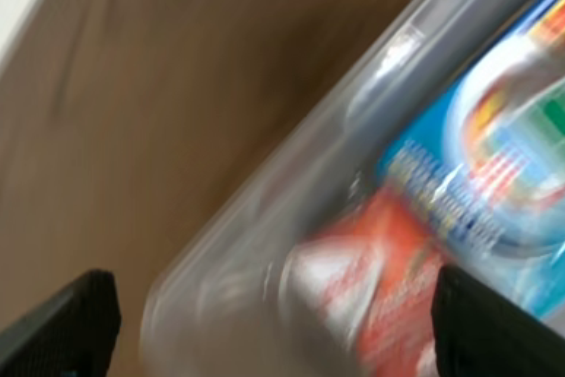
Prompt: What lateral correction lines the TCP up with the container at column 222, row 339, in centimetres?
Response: Looks like 2.6 cm to the left.

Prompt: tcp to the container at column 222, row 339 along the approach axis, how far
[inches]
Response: Estimated 5.7 in.

